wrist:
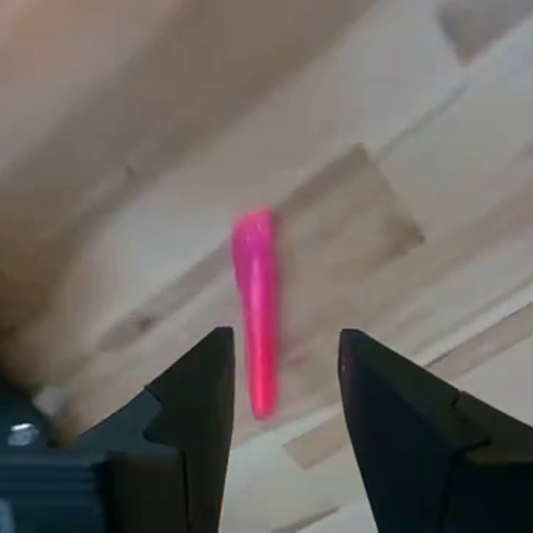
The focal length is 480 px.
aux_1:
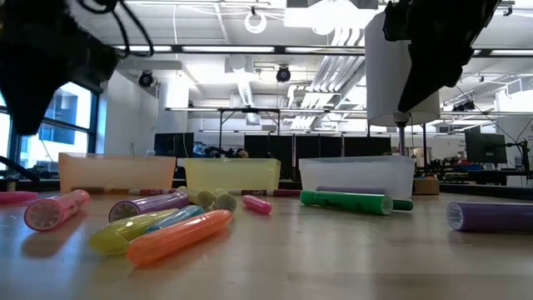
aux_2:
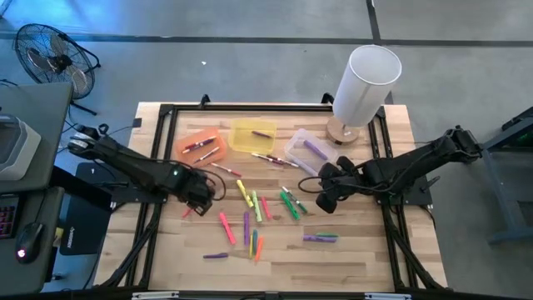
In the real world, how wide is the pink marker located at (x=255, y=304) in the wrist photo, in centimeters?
~1.5 cm
